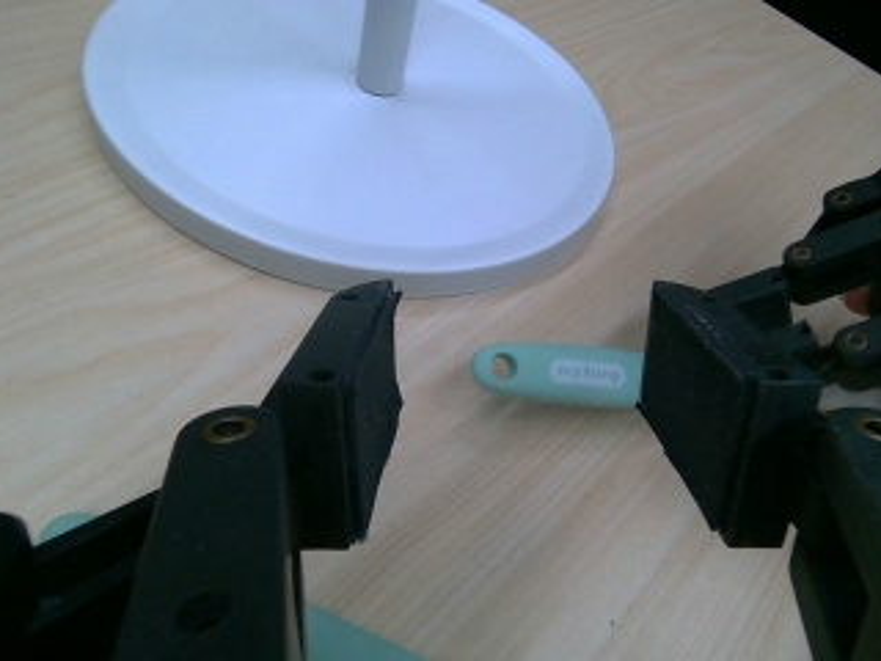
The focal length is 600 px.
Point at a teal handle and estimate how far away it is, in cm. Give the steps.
Pixel: (546, 373)
Edges: (554, 400), (558, 345)
Size in the image = √((558 − 554)² + (400 − 345)²) = 55 px
Actual size ≈ 1.6 cm
Distance from the camera = focal length × actual size / size in the image = 600 × 1.6 / 55 = 17.5 cm
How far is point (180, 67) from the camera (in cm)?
21.9
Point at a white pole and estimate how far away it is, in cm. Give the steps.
Pixel: (392, 34)
Edges: (363, 44), (406, 49)
Size in the image = √((406 − 363)² + (49 − 44)²) = 43 px
Actual size ≈ 1.7 cm
Distance from the camera = focal length × actual size / size in the image = 600 × 1.7 / 43 = 23.7 cm
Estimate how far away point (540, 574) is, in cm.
15.5
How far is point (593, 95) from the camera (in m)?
0.287
